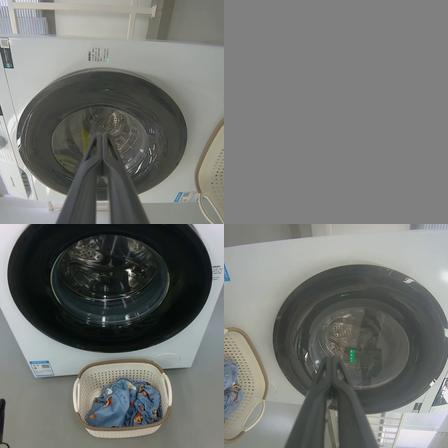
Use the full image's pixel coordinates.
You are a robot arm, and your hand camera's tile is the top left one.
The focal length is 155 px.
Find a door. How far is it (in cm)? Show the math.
Location: (166, 130)
Endpoints: (17, 132), (186, 130)
Size in pixels = √((186 − 17)² + (132 − 130)²) = 169 px
True size ≈ 41.9 cm
Distance = focal length × true size / size in pixels = 155 × 41.9 / 169 = 38.4 cm
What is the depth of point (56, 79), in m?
0.36
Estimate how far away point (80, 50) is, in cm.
33.0
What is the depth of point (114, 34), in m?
1.14
